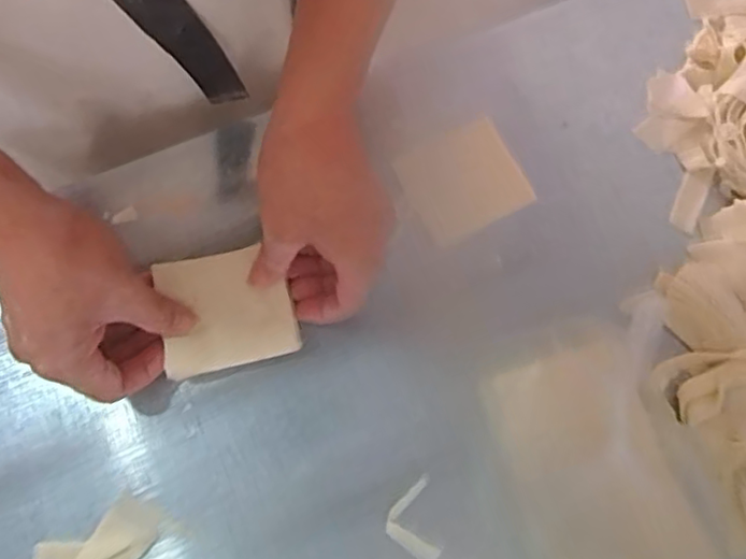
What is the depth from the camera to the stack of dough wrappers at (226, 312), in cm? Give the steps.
Edge pixels: (164, 349), (298, 323)
Physical span across the line of sight ~ 9.5 cm
Span in pixels = sqrt((298 - 164)**2 + (349 - 323)**2) = 136 px
Focal length ~ 670 px
Depth = focal length * physical span / span in pixels = 670 * 9.5 / 136 = 46.8 cm
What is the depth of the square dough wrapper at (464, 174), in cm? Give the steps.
Edge pixels: (407, 209), (512, 154)
Physical span across the line of sight ~ 9.0 cm
Span in pixels = sqrt((512 - 407)**2 + (209 - 154)**2) = 119 px
Depth = focal length * physical span / span in pixels = 670 * 9.0 / 119 = 50.7 cm
